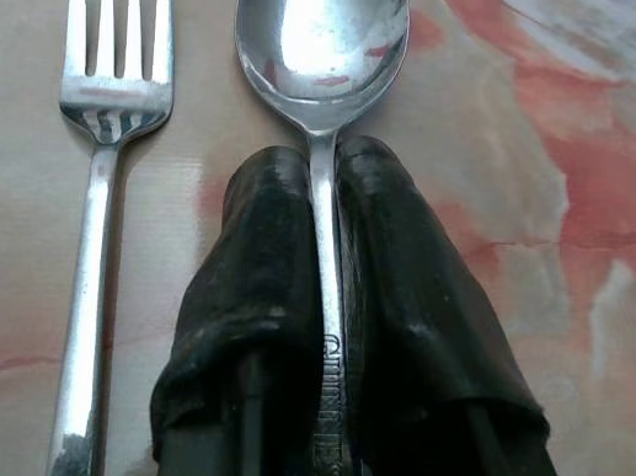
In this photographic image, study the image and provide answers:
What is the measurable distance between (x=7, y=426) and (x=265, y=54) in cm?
8.9

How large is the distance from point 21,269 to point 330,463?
0.061 m

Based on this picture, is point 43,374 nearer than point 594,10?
Yes

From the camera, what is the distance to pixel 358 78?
0.372 feet

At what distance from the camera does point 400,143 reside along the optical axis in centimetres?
12.7

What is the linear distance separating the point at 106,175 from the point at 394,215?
0.056 metres

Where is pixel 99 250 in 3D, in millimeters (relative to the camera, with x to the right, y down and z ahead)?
(-39, 2, 85)

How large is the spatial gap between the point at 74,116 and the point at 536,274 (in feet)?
0.352

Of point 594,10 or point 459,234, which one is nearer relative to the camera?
point 459,234

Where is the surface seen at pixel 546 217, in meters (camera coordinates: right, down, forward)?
(0.058, -0.005, 0.126)

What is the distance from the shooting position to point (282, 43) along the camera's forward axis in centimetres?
11.3

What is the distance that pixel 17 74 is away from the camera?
0.105 metres

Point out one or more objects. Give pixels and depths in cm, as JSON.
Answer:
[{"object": "spoon", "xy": [324, 23], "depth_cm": 11.3}]

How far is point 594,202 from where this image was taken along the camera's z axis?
0.438 feet

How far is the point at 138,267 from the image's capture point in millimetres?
89

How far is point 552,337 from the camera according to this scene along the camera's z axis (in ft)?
0.356

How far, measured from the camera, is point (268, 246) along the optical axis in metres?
0.064

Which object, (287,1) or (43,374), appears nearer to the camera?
(43,374)
